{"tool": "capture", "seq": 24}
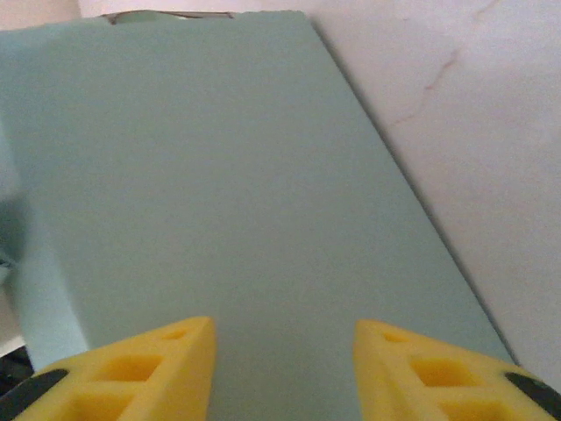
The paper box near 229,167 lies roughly 58 millimeters from the fingertips.
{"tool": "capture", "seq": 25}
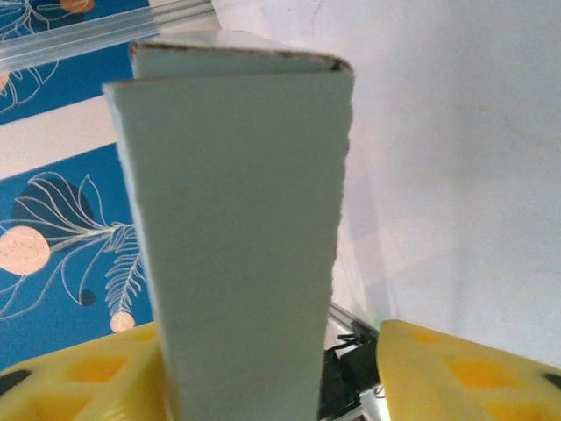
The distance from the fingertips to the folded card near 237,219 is 47 millimeters.
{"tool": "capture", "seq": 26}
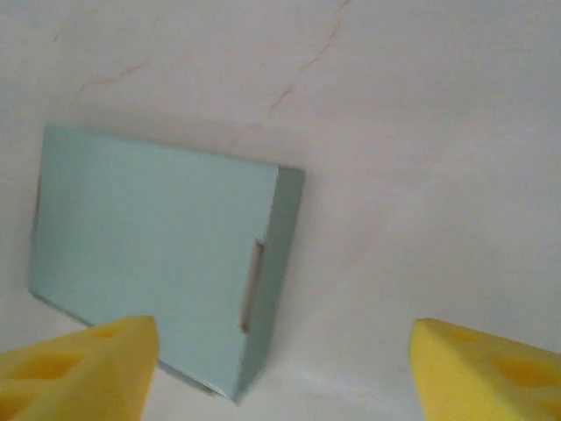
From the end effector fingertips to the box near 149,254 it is 149 millimeters.
